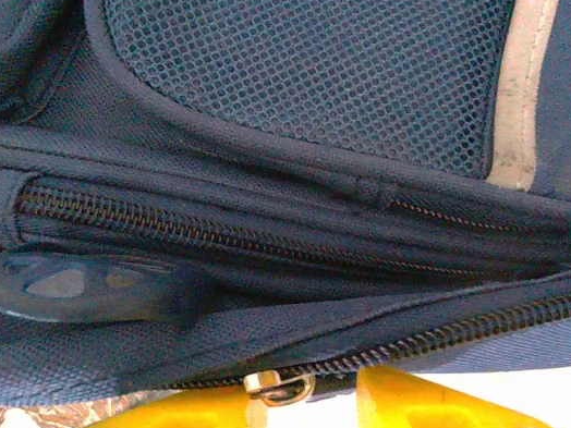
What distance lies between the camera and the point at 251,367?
0.280ft

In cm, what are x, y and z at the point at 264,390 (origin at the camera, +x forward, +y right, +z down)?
(8.5, -0.4, 3.6)

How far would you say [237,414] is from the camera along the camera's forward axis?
70 millimetres

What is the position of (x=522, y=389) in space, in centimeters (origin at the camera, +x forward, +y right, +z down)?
(17.1, 10.0, 7.4)

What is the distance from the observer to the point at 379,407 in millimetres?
70

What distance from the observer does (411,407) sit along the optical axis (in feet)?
0.23

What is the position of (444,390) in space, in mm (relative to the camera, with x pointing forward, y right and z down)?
(75, 29, 32)

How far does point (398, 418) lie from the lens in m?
0.07

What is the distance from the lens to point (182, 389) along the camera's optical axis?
86mm

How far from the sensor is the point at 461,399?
71 mm

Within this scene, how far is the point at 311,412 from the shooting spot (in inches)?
7.08

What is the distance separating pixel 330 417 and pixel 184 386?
0.374 feet

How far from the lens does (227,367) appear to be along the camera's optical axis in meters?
0.09
